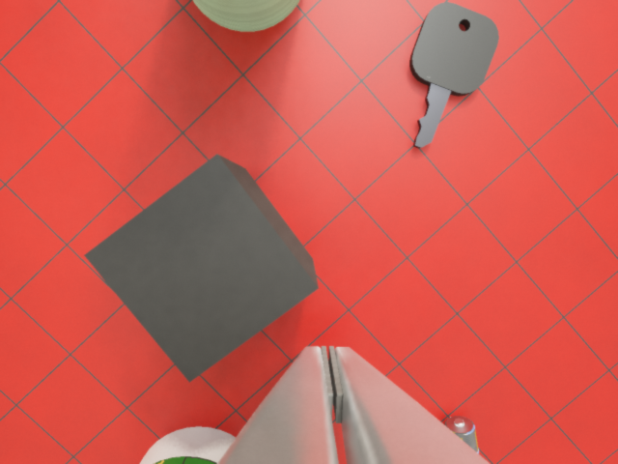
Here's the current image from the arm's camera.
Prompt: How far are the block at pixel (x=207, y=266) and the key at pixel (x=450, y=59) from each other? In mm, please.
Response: 106 mm

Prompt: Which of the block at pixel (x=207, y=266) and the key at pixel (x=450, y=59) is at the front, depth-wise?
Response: The block

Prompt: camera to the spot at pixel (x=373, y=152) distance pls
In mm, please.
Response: 122 mm

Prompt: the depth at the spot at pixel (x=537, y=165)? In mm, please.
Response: 123 mm

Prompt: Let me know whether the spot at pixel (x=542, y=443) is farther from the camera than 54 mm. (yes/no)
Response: Yes

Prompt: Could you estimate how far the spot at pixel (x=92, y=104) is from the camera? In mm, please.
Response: 118 mm

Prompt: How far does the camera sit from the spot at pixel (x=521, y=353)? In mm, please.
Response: 131 mm

